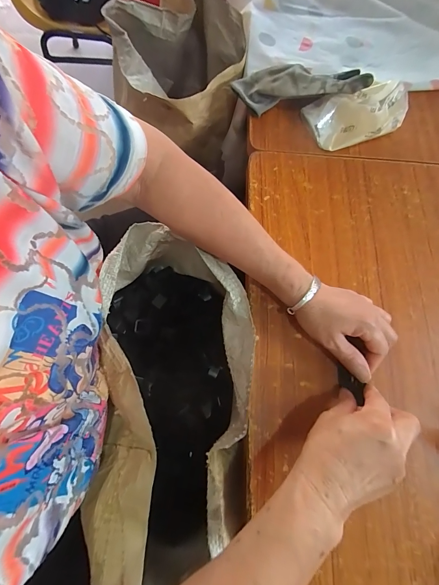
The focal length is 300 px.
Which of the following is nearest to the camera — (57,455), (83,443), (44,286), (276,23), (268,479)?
(44,286)

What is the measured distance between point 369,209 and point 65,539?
647mm

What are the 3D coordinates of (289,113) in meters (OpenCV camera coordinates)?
(0.116, -0.301, 0.472)

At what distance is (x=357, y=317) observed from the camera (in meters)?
0.33

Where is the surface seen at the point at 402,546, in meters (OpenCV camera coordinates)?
(0.195, 0.266, 0.350)

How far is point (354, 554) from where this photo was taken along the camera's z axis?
1.139 ft

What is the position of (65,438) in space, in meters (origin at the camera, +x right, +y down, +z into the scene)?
(-0.125, 0.115, 0.260)

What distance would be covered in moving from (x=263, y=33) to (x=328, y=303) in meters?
0.50

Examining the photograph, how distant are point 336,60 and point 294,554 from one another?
2.210 ft

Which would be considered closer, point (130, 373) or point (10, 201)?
point (10, 201)

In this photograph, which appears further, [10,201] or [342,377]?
[342,377]

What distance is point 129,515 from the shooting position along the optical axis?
35.3cm

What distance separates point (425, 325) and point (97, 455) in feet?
1.40

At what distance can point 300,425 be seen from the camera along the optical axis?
370mm

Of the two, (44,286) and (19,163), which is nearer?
(19,163)

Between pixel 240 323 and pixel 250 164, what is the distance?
0.24 meters

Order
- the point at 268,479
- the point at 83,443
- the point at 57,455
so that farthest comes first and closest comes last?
the point at 268,479 → the point at 83,443 → the point at 57,455

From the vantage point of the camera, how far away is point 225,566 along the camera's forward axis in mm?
253

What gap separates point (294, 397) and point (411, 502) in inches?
6.53

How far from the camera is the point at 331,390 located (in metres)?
0.38

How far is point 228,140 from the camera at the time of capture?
55.4cm

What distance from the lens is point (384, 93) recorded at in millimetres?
411

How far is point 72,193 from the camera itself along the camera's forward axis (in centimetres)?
25.1
